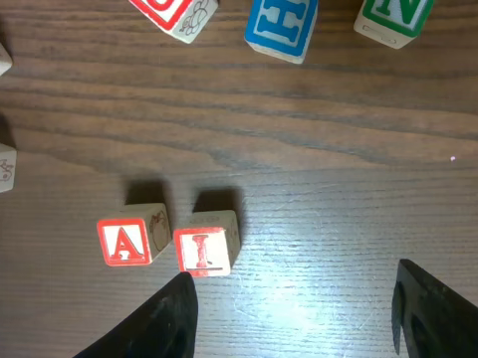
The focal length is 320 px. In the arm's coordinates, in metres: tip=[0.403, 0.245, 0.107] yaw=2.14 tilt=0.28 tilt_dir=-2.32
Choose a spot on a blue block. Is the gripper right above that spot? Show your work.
Blue block: at (282, 18)
Where the gripper would land: (300, 205)
Offset right in the picture ≈ -0.008 m
Offset up in the picture ≈ 0.100 m
Picture right, in the arm's axes = (cos(yaw), sin(yaw)) = (cos(2.14), sin(2.14)) = (-0.539, 0.842)
Picture up, in the arm's axes = (-sin(yaw), cos(yaw)) = (-0.842, -0.539)
Move = offset right × picture right + offset up × picture up = -0.008 × (-0.539, 0.842) + 0.100 × (-0.842, -0.539) = (-0.080, -0.061) m
Target = tip + move = (0.403, 0.245) + (-0.080, -0.061) = (0.323, 0.184) m
Distance to move = √((-0.080)² + (-0.061)²) = 0.101 m
Lined up (within 0.02 m)? 0.101 ≥ 0.02, so no
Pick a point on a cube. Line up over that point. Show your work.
Cube: at (206, 240)
Where the gripper would land: (300, 205)
Offset right in the picture ≈ -0.052 m
Offset up in the picture ≈ -0.014 m
Picture right, in the arm's axes = (cos(yaw), sin(yaw)) = (cos(2.14), sin(2.14)) = (-0.539, 0.842)
Picture up, in the arm's axes = (-sin(yaw), cos(yaw)) = (-0.842, -0.539)
Move = offset right × picture right + offset up × picture up = -0.052 × (-0.539, 0.842) + (-0.014) × (-0.842, -0.539) = (0.040, -0.036) m
Target = tip + move = (0.403, 0.245) + (0.040, -0.036) = (0.443, 0.209) m
Distance to move = √(0.040² + (-0.036)²) = 0.054 m
Lined up to begin with (within 0.02 m)? 0.054 ≥ 0.02, so no
